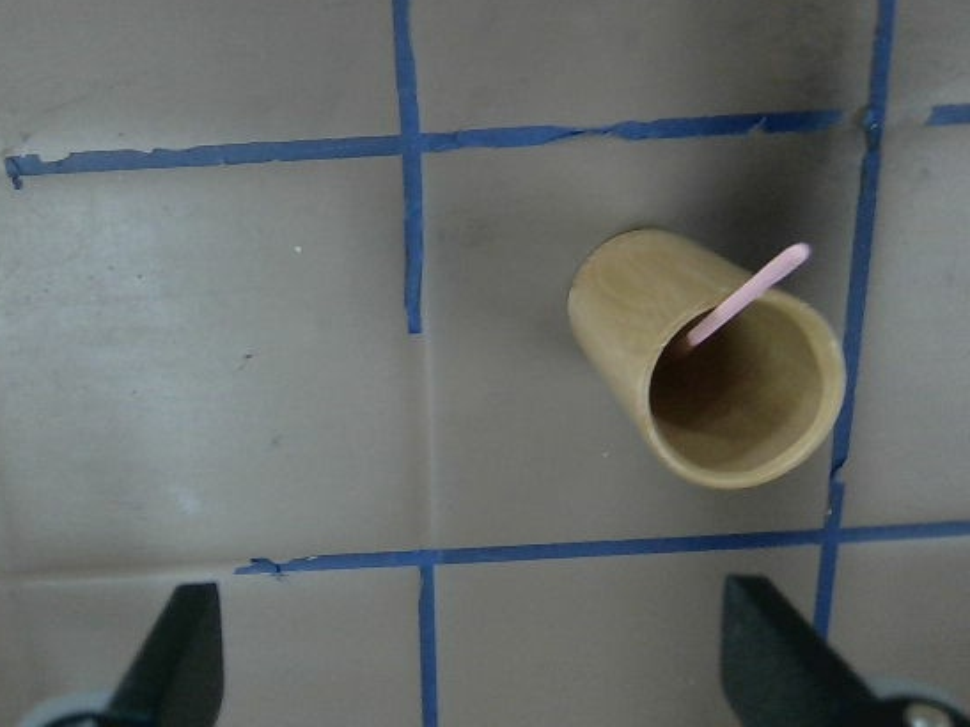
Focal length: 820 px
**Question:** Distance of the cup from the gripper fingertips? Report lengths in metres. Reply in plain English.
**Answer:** I estimate 0.255 m.

